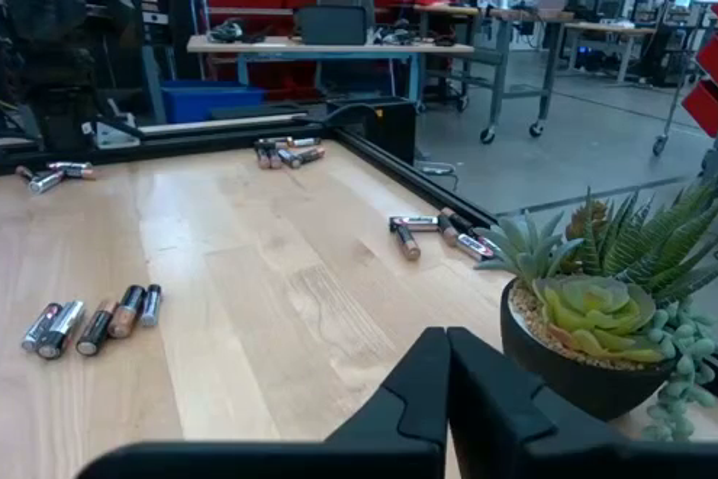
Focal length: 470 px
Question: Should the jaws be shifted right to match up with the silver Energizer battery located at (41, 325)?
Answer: no

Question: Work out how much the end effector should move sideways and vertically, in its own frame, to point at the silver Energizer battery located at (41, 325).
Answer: left 257 millimetres, down 96 millimetres

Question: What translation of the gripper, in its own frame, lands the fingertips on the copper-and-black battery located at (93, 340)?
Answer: left 212 millimetres, down 98 millimetres, forward 171 millimetres

